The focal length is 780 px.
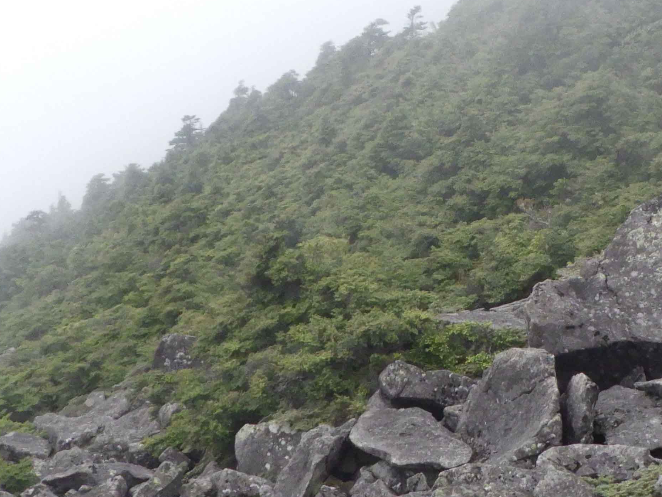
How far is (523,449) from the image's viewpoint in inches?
597

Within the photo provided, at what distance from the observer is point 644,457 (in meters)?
13.5

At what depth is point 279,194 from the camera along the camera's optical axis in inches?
1813

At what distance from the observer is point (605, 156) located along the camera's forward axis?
3062 centimetres

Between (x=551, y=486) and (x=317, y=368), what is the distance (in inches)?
429

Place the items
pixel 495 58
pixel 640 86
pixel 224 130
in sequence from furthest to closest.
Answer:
1. pixel 224 130
2. pixel 495 58
3. pixel 640 86

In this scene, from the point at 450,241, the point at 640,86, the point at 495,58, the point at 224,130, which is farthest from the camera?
the point at 224,130

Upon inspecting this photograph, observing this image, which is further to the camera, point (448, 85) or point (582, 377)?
point (448, 85)

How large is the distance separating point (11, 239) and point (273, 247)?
5886cm

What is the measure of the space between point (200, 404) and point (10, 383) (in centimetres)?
1373

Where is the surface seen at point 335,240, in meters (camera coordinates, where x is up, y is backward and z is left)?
(0.29, -30.56, -0.45)

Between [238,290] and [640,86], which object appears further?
[640,86]

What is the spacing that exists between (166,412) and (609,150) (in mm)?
19410

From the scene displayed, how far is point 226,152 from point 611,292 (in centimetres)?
4426

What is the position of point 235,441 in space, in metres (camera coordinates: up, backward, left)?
(-5.20, -21.98, 2.32)

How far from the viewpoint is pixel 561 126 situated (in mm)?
32871

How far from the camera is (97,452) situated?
26314 mm

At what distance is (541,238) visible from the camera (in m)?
26.0

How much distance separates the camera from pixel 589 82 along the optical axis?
34.0m

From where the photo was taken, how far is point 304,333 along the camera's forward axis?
23.9m

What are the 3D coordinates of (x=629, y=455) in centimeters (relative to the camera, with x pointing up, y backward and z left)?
(-385, -1358, -555)

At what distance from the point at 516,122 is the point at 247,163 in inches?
863

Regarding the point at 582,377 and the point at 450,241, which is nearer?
the point at 582,377
